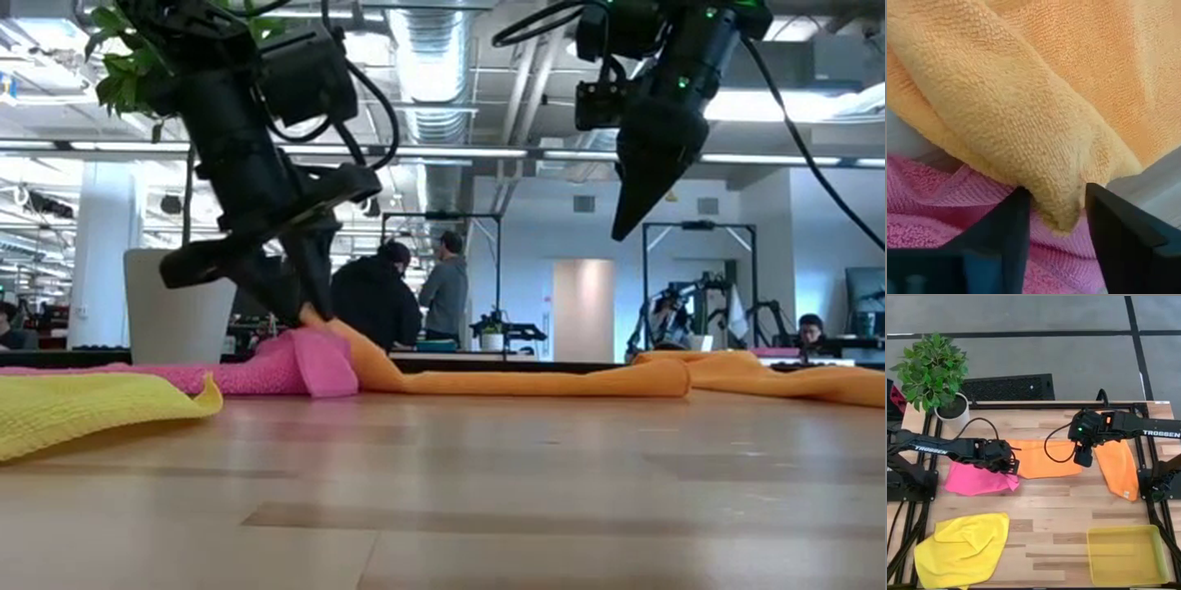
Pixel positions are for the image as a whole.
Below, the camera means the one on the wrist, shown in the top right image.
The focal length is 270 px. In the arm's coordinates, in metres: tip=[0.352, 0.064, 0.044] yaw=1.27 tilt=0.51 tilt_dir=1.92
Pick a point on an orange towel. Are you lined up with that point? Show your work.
Orange towel: at (1038, 107)
Going straight down, the gripper lands at: (1056, 196)
Gap right in the image ≈ -0.006 m
Gap up in the image ≈ 0.037 m
Image right, in the arm's axes = (cos(yaw), sin(yaw)) = (cos(1.27), sin(1.27)) = (0.296, 0.955)
Image up, in the arm's axes = (-sin(yaw), cos(yaw)) = (-0.955, 0.296)
Move = gap right · image right + gap up · image up = -0.006 · (0.296, 0.955) + 0.037 · (-0.955, 0.296) = (-0.037, 0.005) m
Target = tip + move = (0.352, 0.064) + (-0.037, 0.005) = (0.315, 0.069) m
Distance to move = √((-0.037)² + 0.005²) = 0.037 m
Lined up (within 0.02 m)? 0.037 ≥ 0.02, so no
